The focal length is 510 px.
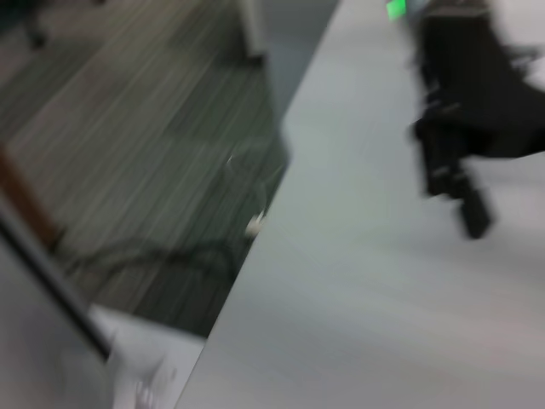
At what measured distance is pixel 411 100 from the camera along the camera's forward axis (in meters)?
0.49

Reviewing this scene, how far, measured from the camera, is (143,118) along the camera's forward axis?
5.819 feet

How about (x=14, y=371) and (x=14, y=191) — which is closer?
(x=14, y=371)

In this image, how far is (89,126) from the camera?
5.844ft

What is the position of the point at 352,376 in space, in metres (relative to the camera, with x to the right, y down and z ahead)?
(0.045, 0.104, 0.315)

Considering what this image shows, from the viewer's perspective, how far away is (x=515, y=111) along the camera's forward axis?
0.29 meters

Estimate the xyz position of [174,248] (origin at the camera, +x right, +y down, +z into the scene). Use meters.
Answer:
(-0.276, 0.114, 1.382)

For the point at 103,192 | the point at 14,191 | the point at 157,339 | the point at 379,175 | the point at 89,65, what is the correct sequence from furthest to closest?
the point at 89,65 > the point at 103,192 > the point at 14,191 > the point at 157,339 > the point at 379,175

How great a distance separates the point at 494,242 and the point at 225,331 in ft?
0.66

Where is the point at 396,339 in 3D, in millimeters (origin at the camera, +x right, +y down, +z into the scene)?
(75, 85, 329)

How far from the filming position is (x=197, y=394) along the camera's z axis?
31.6 cm

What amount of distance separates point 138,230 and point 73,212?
9.15 inches

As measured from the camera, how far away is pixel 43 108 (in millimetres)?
1879

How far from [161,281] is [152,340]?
0.42 meters

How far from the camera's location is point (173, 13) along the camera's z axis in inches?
88.32

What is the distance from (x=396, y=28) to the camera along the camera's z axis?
0.57 meters

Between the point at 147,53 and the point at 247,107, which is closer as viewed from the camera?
the point at 247,107

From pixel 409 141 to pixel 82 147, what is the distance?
58.24 inches

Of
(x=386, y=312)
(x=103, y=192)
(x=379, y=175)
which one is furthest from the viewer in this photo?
(x=103, y=192)

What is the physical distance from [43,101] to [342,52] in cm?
166.0

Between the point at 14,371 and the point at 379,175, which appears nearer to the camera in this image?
the point at 379,175

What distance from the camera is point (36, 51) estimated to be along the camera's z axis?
84.55 inches

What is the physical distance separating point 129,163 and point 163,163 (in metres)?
0.11
